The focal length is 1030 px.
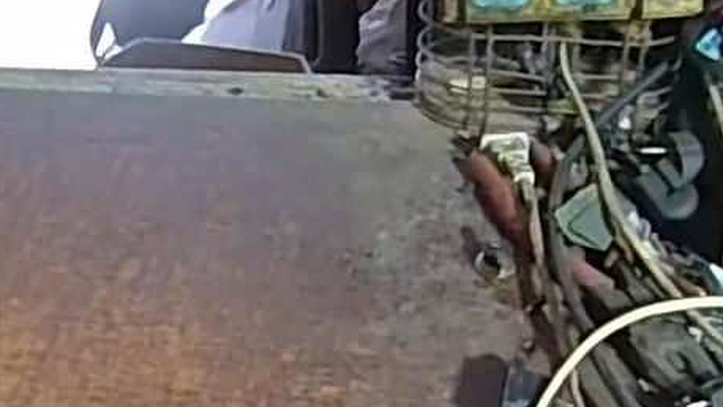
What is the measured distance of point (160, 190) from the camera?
1.822 feet

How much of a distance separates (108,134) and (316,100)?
126 millimetres

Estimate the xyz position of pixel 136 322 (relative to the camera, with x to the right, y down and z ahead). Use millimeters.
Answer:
(-102, 54, 477)

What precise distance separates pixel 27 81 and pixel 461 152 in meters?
0.283

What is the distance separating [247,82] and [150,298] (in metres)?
0.216

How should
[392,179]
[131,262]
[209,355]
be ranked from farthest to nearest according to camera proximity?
[392,179] > [131,262] > [209,355]

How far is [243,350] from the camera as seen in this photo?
46.3 cm

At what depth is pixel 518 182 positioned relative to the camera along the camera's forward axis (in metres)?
0.531

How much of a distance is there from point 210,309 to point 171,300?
20 millimetres

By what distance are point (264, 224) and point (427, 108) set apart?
139mm

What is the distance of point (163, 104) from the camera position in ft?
2.054

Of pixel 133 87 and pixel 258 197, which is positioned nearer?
pixel 258 197

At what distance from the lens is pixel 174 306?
48.5 centimetres

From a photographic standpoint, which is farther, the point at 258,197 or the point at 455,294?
the point at 258,197

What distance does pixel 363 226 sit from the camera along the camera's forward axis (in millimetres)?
531

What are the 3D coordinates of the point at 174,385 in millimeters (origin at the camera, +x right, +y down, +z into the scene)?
(-79, 77, 448)

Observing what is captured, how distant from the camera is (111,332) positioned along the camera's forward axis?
47.2 centimetres

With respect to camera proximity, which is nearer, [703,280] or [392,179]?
[703,280]

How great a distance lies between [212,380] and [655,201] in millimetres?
237

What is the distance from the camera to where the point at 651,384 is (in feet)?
1.461

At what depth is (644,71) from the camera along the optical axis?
56.7 cm

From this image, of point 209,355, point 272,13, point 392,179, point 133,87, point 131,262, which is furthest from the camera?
point 272,13

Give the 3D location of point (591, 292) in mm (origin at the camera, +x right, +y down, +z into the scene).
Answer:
(108, 42, 480)
